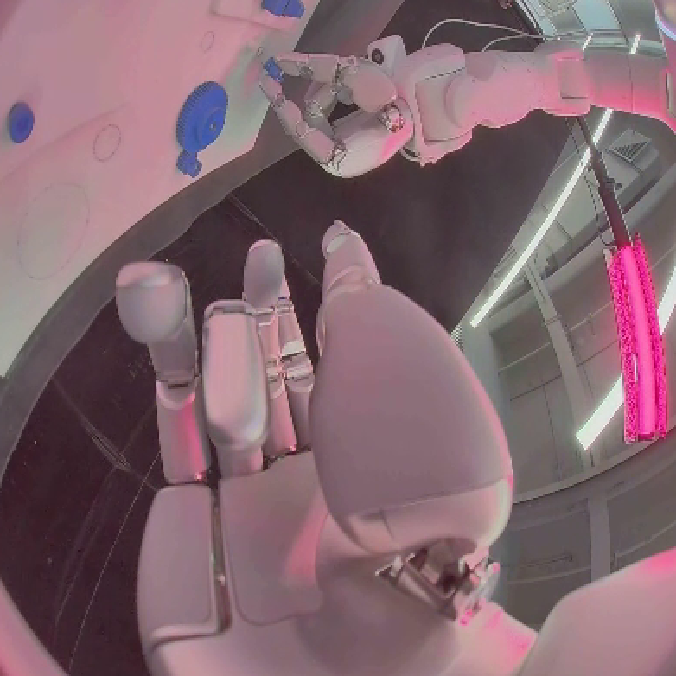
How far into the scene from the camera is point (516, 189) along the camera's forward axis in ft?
2.359

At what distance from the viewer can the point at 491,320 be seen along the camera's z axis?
7.912 ft

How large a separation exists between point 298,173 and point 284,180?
64 mm

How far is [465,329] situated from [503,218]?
1.319 m

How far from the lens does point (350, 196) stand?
0.871 m

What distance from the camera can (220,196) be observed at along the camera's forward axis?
33.0cm

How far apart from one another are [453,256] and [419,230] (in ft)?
0.680

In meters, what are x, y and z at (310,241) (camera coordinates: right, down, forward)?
(-0.122, -0.340, 0.985)

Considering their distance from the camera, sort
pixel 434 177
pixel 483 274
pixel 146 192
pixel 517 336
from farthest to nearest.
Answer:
pixel 517 336 > pixel 483 274 > pixel 434 177 > pixel 146 192

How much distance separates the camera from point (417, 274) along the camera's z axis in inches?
41.75

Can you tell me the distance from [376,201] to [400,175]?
5.17 inches

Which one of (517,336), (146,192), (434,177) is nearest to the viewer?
(146,192)

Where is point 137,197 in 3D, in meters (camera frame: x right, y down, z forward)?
(-0.188, -0.099, 0.153)

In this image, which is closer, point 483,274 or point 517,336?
point 483,274

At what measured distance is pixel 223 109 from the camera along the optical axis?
0.168 meters

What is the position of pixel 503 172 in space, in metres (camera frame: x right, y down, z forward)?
(0.666, -0.514, 0.690)

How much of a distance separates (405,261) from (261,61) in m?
0.946

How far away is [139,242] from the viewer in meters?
0.194

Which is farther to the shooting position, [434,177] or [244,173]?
[434,177]

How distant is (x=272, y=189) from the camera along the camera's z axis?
849mm

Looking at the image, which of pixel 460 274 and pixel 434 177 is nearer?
pixel 434 177

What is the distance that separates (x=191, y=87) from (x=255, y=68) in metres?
0.094

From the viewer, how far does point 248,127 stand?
262 mm
